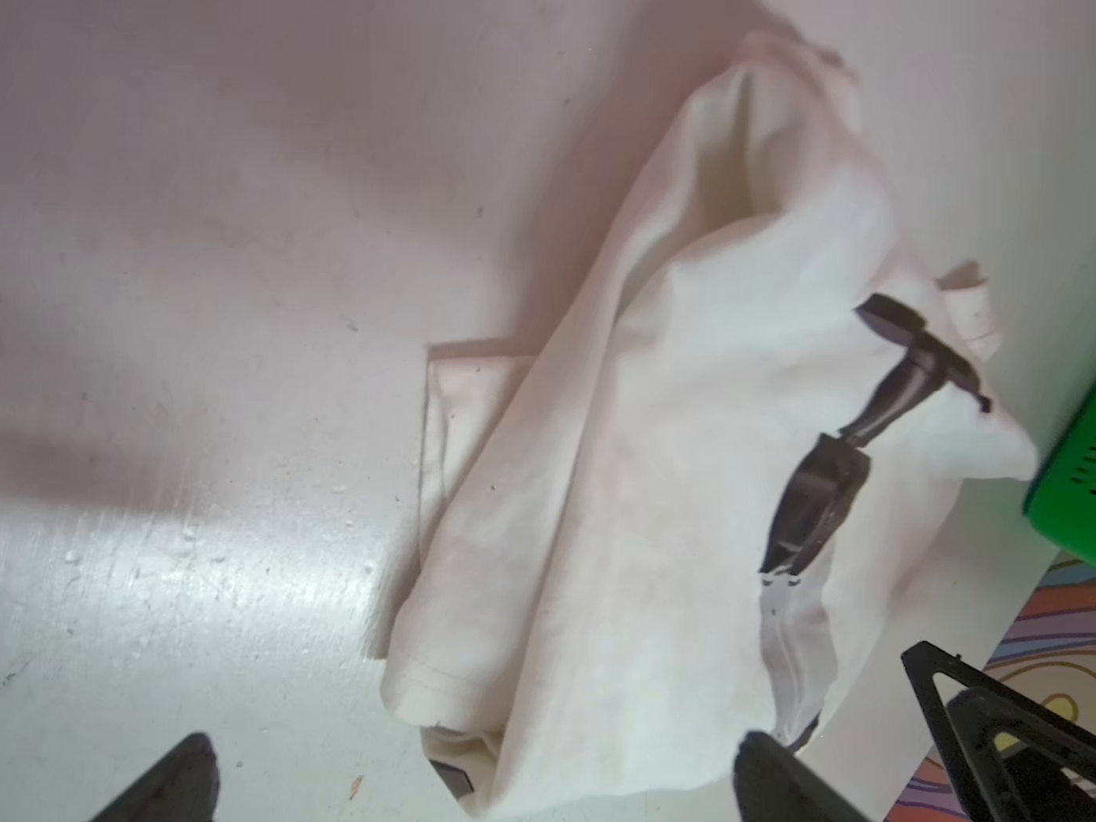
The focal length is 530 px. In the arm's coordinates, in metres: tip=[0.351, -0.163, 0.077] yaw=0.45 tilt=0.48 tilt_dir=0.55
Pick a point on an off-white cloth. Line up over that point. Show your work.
Off-white cloth: pixel (579, 676)
Spot straight below the gripper: (355, 566)
Offset right in the image ≈ 0.053 m
Offset up in the image ≈ -0.029 m
Image right, in the arm's axes = (cos(yaw), sin(yaw)) = (cos(0.45), sin(0.45)) = (0.900, 0.435)
Image up, in the arm's axes = (-sin(yaw), cos(yaw)) = (-0.435, 0.900)
Move = offset right × image right + offset up × image up = 0.053 × (0.900, 0.435) + (-0.029) × (-0.435, 0.900) = (0.060, -0.003) m
Target = tip + move = (0.351, -0.163) + (0.060, -0.003) = (0.411, -0.166) m
Distance to move = √(0.060² + (-0.003)²) = 0.060 m
Already lined up (within 0.02 m)? 0.060 ≥ 0.02, so no
